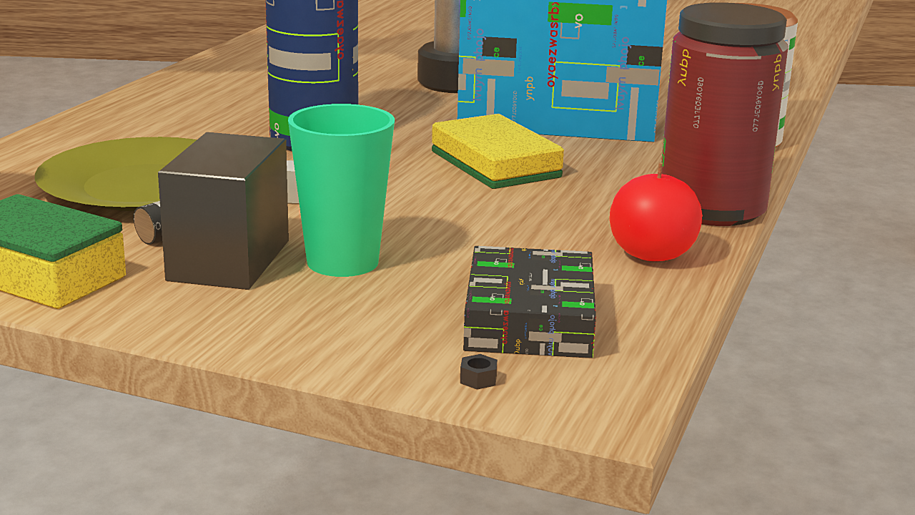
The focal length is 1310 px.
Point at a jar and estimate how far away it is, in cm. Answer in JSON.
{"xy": [725, 107], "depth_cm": 88.6}
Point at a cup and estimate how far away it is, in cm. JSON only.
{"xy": [342, 184], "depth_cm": 79.8}
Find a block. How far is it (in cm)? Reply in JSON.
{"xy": [224, 209], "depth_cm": 78.8}
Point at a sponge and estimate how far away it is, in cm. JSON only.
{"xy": [497, 151], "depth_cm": 98.9}
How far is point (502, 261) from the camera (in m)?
0.791
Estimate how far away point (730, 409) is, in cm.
219.2
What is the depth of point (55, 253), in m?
0.761
